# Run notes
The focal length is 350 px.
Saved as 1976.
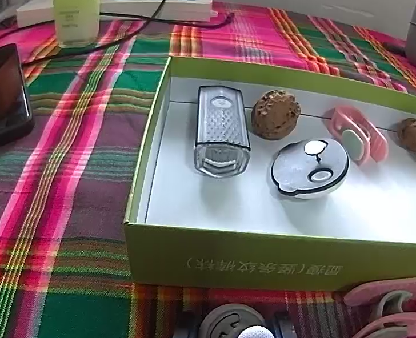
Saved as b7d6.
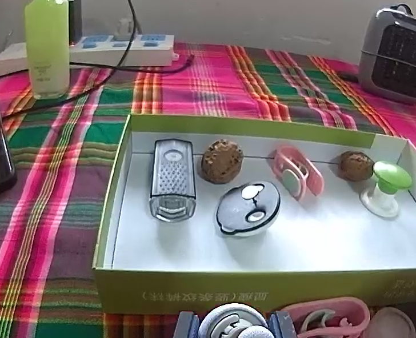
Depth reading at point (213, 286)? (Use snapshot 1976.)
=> Its depth is about 132 mm.
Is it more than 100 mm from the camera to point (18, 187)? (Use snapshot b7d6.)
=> Yep
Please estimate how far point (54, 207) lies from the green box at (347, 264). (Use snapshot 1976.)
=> Somewhere around 136 mm.
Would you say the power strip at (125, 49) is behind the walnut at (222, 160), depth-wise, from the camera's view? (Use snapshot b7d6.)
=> Yep
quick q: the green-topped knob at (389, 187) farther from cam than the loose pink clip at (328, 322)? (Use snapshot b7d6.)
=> Yep
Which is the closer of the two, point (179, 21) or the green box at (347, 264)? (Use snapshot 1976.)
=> The green box at (347, 264).
